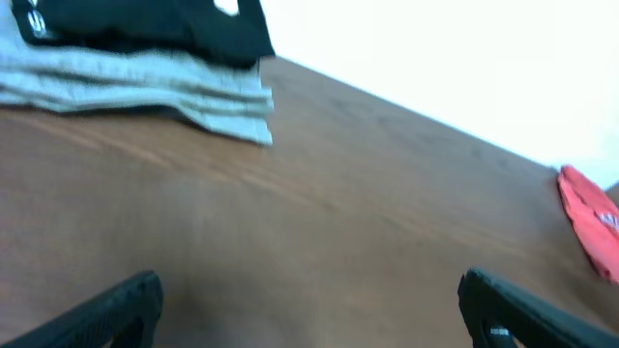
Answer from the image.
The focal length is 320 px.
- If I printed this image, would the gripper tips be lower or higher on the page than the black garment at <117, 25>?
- lower
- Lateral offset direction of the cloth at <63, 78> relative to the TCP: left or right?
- left
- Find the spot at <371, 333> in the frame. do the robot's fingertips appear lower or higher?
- higher
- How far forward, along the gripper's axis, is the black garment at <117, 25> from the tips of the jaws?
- 22.4 centimetres
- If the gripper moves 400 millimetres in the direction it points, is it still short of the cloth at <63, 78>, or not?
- no
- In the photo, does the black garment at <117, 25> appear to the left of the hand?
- yes
